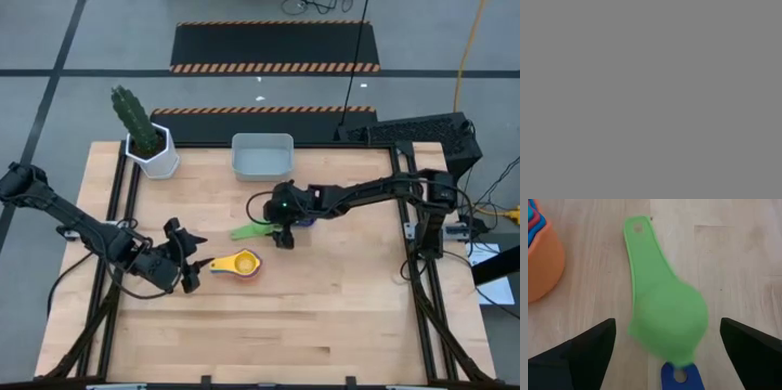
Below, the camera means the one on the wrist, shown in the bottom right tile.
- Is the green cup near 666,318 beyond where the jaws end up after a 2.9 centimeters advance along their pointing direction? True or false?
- false
